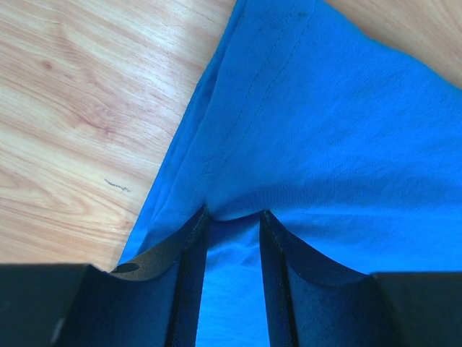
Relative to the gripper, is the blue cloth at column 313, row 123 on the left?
No
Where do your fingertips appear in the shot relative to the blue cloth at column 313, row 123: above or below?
In the shot, the fingertips are below the blue cloth at column 313, row 123.
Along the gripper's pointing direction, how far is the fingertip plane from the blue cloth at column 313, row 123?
Around 1.9 centimetres forward.
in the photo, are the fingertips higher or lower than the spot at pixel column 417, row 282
The fingertips are higher in the photo.
